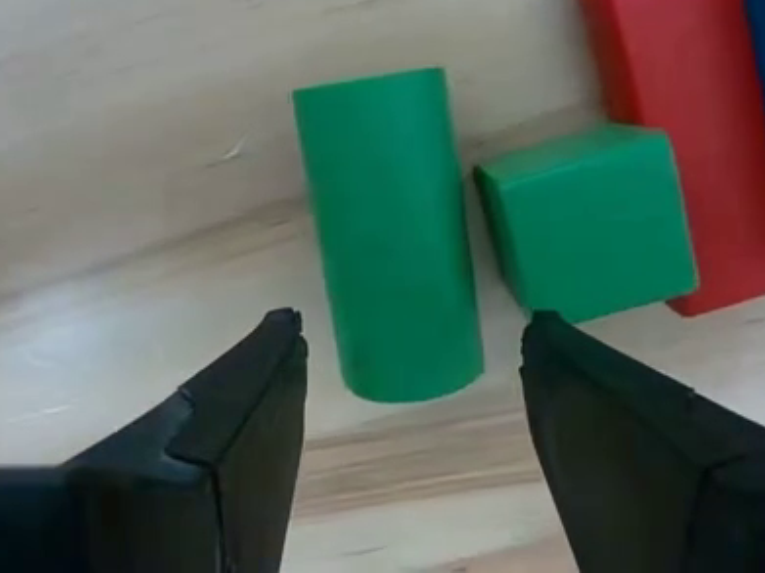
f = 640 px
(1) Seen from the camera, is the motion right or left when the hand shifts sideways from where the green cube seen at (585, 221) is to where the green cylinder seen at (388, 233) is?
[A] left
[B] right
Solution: [A] left
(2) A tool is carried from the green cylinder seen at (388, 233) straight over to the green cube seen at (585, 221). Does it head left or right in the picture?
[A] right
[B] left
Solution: [A] right
